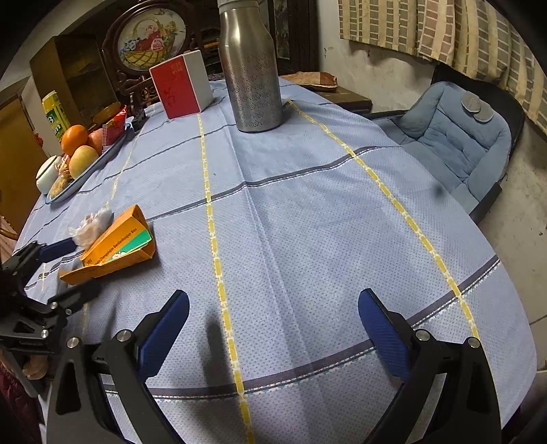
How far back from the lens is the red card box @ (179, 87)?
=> About 12.9 inches
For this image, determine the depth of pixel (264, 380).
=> About 4.0 inches
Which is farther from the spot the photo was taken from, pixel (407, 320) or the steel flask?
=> The steel flask
